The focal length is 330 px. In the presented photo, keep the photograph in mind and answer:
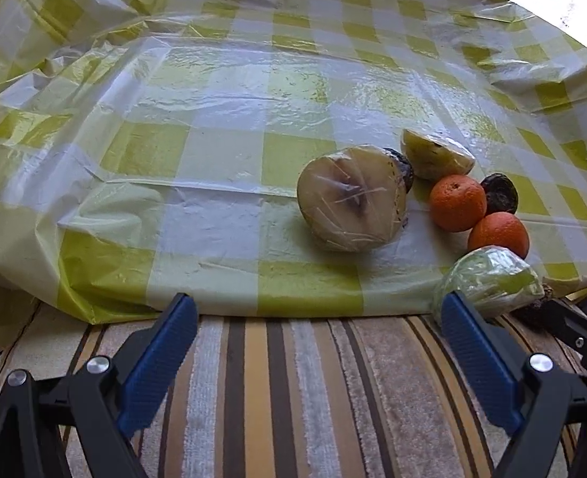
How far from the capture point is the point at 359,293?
0.582ft

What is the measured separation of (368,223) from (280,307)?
66 millimetres

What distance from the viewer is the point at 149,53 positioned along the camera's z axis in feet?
0.932

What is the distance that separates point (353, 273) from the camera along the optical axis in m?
0.185

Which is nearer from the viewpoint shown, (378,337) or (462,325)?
(462,325)

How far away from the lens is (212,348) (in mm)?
145

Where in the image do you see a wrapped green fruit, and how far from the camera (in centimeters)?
[490,286], 13.4 centimeters

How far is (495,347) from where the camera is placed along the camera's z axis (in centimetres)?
7.3

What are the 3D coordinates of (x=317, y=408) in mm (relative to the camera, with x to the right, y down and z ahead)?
(8, 70, 122)

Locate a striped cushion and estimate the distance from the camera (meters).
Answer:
(321,416), 0.119 meters

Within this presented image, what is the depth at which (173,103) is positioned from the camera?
0.246m

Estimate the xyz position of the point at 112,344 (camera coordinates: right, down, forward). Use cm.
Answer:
(-8.9, 5.3, 13.8)

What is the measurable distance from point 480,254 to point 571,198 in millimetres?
283

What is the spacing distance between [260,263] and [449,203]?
12.5 cm

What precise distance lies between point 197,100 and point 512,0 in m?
0.755

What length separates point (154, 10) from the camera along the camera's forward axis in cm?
36.5

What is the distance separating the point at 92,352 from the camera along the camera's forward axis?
0.133 metres

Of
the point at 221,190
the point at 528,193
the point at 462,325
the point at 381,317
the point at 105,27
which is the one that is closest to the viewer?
the point at 462,325

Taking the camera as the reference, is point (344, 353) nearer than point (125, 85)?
Yes
